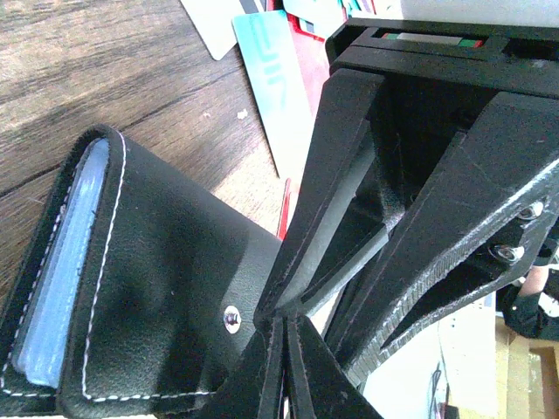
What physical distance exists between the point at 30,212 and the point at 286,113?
0.142 meters

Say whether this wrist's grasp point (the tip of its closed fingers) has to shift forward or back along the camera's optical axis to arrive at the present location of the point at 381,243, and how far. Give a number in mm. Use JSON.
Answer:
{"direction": "forward", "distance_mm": 37}

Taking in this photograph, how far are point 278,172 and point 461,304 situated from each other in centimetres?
12.0

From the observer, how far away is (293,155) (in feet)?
0.678

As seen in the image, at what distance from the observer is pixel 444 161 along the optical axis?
0.078 meters

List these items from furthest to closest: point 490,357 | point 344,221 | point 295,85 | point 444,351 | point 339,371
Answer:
1. point 444,351
2. point 490,357
3. point 295,85
4. point 344,221
5. point 339,371

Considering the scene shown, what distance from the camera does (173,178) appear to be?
0.100m

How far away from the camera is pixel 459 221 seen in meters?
0.073

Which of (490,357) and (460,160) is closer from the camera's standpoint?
(460,160)

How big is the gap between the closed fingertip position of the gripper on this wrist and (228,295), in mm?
25

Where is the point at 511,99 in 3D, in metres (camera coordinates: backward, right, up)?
(-0.074, 0.050, 0.025)

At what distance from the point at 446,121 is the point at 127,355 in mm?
100

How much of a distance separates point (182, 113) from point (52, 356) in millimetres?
97

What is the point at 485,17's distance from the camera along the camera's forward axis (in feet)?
0.306

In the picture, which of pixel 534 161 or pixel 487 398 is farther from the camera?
pixel 487 398

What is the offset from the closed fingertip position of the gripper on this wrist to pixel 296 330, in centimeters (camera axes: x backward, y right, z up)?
(1.4, 0.3, 0.7)

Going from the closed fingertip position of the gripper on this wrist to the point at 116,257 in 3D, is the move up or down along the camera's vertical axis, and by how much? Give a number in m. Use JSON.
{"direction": "up", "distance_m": 0.024}

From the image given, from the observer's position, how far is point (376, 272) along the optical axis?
80 mm

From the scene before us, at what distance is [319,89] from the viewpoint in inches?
9.36

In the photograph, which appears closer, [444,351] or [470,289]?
[470,289]

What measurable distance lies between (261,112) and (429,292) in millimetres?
123

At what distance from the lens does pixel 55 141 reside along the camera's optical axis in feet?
0.320

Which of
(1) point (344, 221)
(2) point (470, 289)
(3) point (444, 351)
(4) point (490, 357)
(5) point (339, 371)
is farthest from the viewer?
(3) point (444, 351)

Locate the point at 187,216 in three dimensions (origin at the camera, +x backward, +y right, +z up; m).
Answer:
(-0.101, -0.028, -0.001)

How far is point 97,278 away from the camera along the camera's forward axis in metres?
0.074

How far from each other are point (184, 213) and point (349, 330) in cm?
5.6

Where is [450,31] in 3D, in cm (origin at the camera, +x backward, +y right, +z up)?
(-9.5, 4.7, 5.1)
